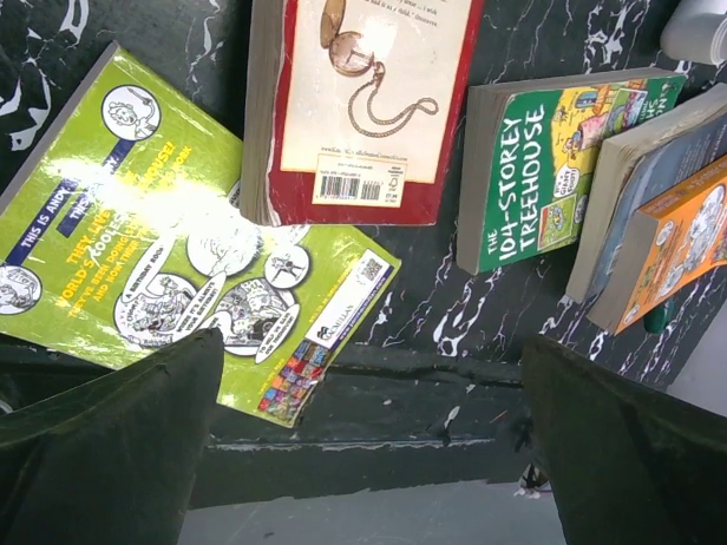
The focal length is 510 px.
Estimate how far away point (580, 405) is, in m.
0.107
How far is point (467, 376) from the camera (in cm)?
47.5
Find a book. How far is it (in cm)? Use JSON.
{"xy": [113, 258], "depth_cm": 23.5}
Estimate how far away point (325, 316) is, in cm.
31.7
